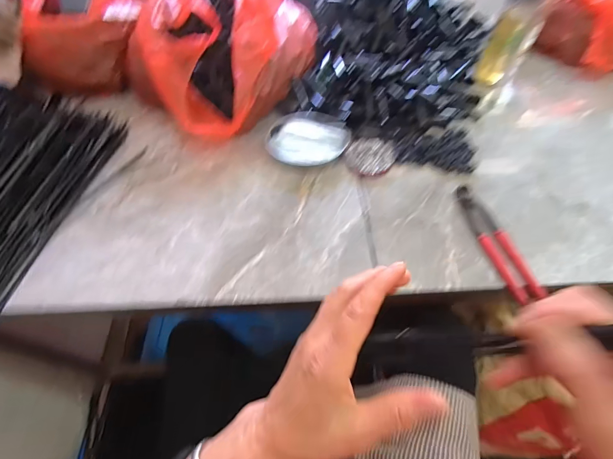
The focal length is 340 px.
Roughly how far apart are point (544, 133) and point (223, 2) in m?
0.644

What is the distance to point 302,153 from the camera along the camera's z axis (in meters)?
0.575

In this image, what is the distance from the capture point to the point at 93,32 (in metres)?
0.574

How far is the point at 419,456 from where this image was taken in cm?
46.7

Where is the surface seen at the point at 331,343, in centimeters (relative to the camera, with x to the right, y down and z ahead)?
(1.6, 7.4, 21.7)

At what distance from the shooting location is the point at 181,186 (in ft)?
1.791

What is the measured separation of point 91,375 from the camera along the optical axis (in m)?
0.894

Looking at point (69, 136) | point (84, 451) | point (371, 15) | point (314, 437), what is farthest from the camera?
point (84, 451)

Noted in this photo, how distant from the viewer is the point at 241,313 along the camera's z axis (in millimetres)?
731

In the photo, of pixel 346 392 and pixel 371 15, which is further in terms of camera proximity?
pixel 371 15

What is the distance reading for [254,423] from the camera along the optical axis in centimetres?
24.4

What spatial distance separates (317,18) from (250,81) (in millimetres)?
249

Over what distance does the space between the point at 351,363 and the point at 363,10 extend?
74.3 centimetres

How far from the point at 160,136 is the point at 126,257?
0.775ft

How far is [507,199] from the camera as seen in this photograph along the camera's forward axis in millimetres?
559

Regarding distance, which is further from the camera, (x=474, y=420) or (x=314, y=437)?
(x=474, y=420)

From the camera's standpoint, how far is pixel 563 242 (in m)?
0.512

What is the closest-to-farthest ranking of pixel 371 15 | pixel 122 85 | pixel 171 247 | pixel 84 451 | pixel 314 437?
pixel 314 437 → pixel 171 247 → pixel 122 85 → pixel 371 15 → pixel 84 451

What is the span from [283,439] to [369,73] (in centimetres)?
63.4

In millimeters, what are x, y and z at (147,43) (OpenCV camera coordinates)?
(-267, -312, 563)

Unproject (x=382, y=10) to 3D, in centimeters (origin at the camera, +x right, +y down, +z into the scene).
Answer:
(16.3, -47.4, 72.6)

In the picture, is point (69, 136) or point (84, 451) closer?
point (69, 136)

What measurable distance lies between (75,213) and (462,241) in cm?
58.5
